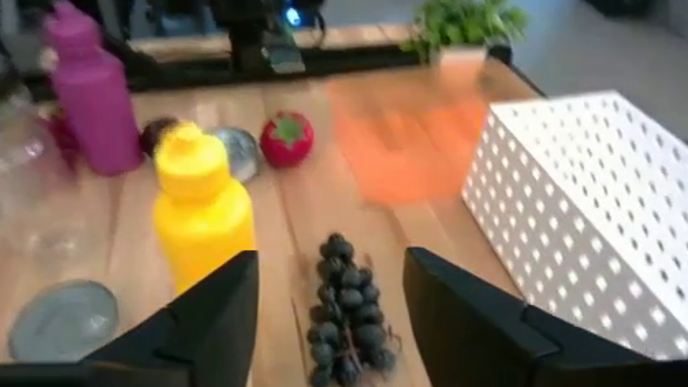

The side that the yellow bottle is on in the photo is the left.
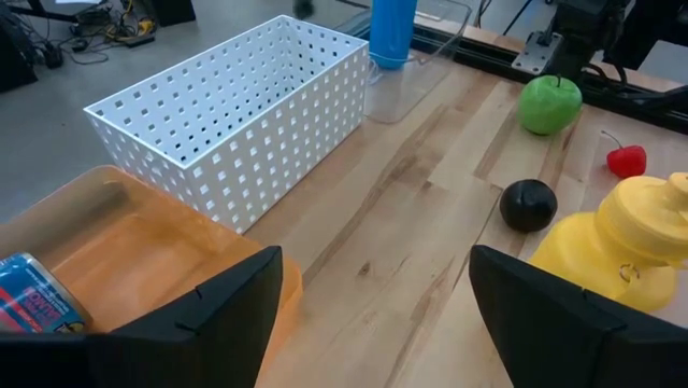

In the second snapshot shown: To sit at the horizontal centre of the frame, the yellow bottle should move left.
